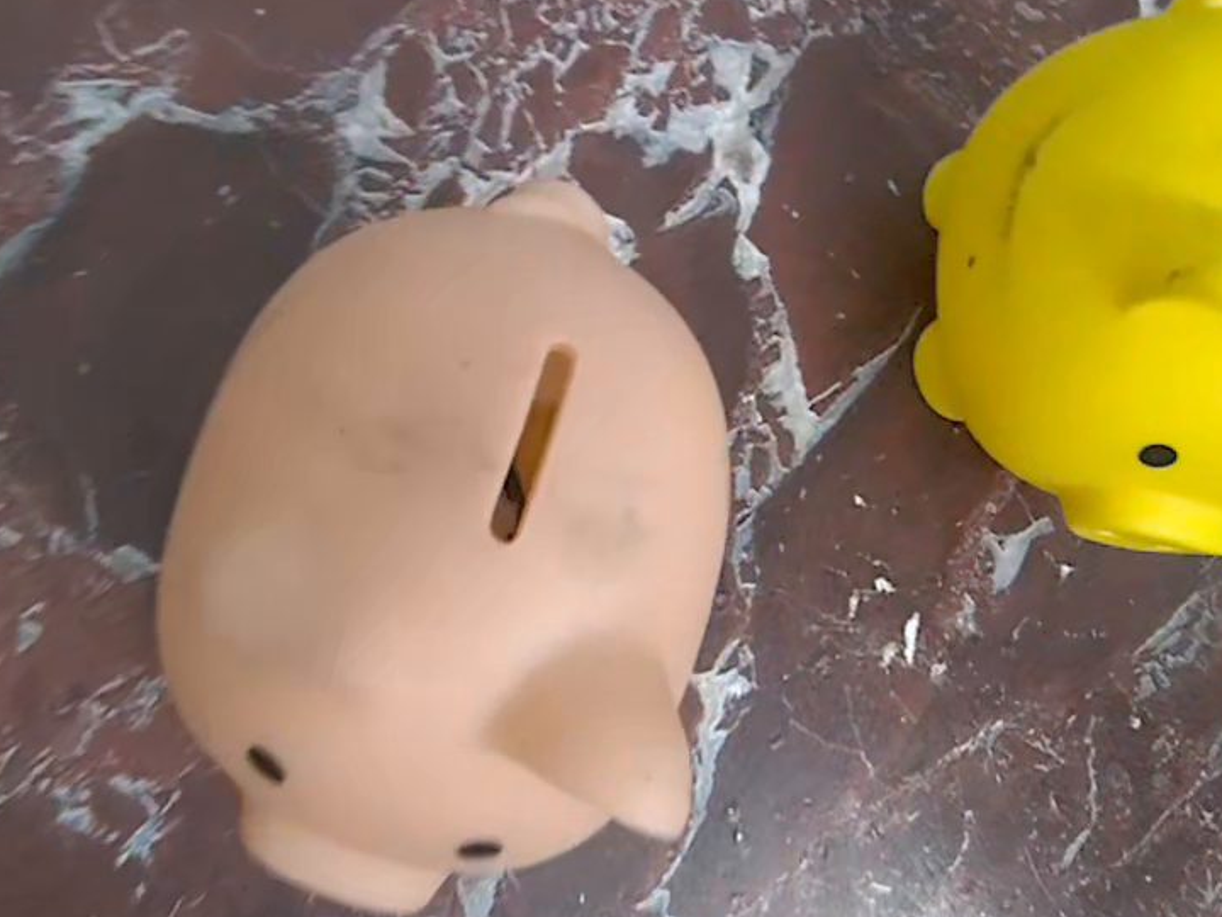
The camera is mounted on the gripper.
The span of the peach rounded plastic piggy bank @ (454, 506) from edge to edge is 9.9cm.
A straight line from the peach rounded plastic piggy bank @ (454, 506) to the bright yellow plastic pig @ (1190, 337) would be 15.6cm long.
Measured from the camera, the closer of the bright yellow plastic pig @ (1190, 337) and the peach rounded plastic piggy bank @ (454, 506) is the peach rounded plastic piggy bank.
